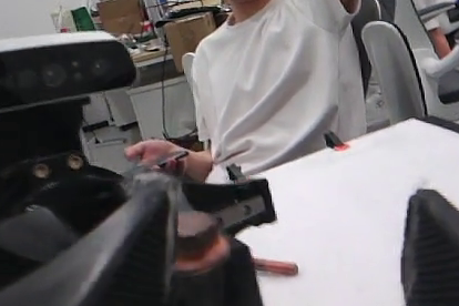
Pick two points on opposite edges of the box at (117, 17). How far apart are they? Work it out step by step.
Physical span: about 26.6 cm
Opposite edges: (101, 21), (143, 13)
Span in pixels = sqrt((143 - 101)^2 + (21 - 13)^2) = 43 px
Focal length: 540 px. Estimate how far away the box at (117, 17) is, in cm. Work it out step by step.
Distance from the camera = focal length * physical span / span in pixels = 540 * 26.6 / 43 = 334.0 cm
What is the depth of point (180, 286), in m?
0.122
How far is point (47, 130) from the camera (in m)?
0.215
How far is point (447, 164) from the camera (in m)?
0.590
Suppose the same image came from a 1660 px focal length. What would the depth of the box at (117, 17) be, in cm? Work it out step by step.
Distance from the camera = focal length * physical span / span in pixels = 1660 * 26.6 / 43 = 1026.9 cm
